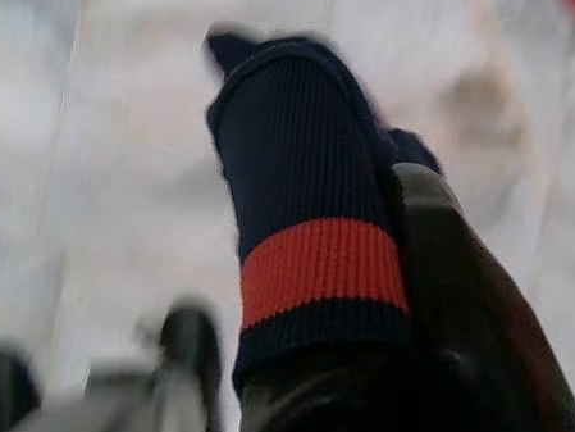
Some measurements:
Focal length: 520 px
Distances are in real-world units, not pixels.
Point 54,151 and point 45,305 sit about 20.1cm from each other.
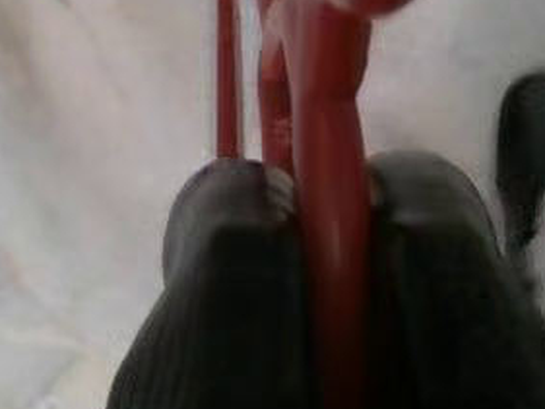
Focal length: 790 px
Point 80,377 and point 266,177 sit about 66.7cm from each other.
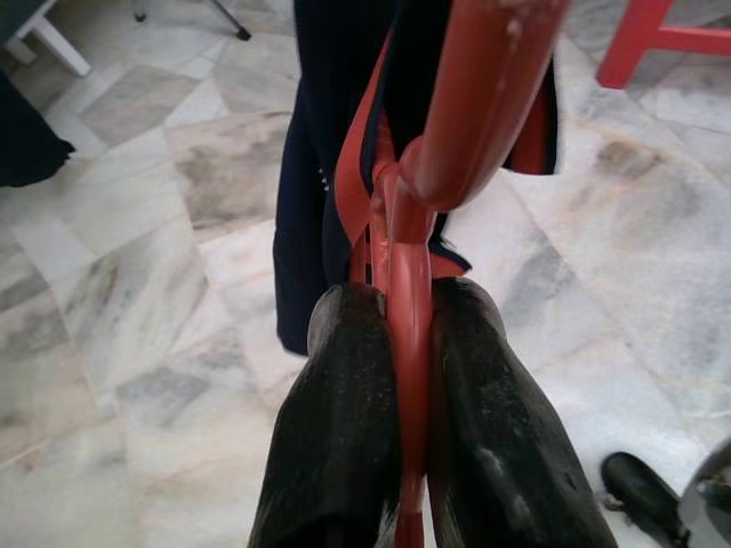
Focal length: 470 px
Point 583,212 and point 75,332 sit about 107.8cm from each other.
